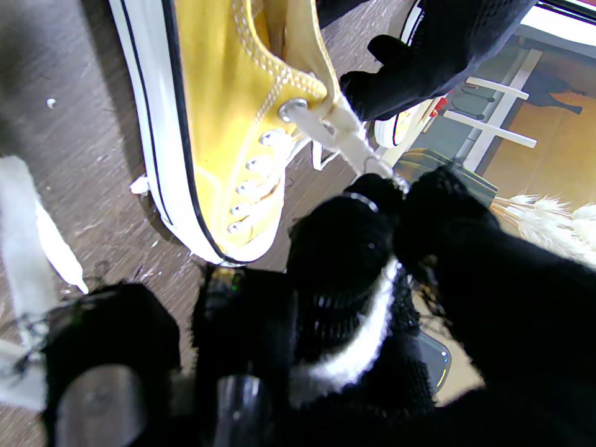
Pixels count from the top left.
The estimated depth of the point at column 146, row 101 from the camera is 14 cm.
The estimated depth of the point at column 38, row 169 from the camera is 13 cm.
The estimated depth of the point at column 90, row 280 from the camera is 19 cm.
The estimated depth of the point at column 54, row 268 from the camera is 16 cm.
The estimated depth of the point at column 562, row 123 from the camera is 67 cm.
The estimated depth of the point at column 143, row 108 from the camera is 15 cm.
